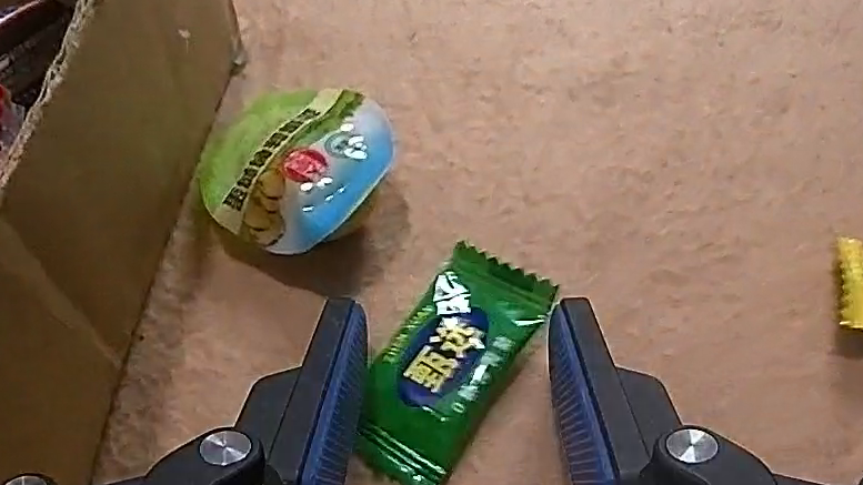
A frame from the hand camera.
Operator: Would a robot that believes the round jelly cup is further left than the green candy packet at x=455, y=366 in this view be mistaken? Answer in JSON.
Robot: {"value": "no"}
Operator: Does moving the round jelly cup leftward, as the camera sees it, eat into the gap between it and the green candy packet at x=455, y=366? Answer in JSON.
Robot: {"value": "no"}
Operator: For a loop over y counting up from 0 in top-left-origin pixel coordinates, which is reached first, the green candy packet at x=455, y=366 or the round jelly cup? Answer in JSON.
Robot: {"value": "the round jelly cup"}
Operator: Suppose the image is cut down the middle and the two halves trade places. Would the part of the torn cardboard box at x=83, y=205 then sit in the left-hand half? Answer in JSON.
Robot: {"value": "no"}
